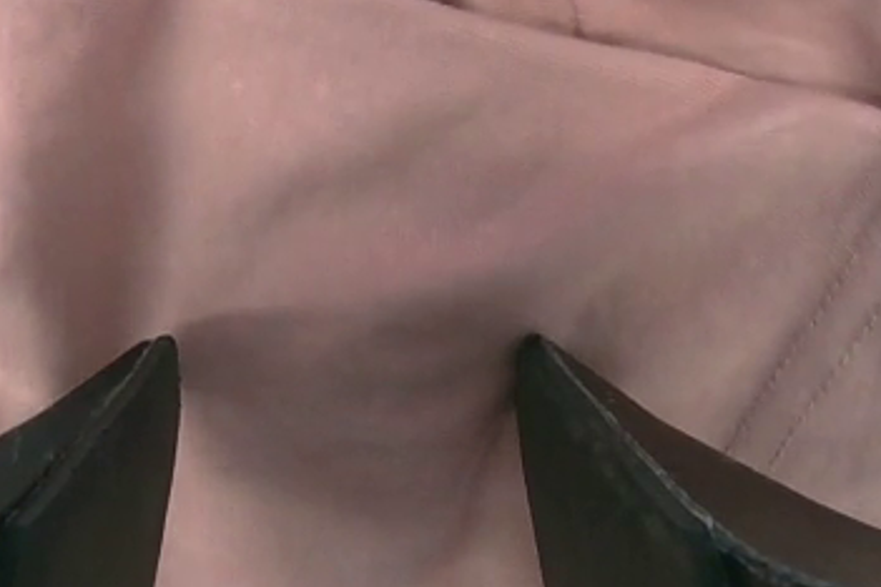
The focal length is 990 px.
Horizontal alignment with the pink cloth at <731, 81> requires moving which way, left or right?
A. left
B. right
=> B. right
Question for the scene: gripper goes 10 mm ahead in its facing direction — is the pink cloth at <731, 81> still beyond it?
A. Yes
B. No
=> A. Yes
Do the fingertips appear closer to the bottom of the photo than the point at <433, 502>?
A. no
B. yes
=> A. no
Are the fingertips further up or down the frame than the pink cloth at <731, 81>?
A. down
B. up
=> A. down
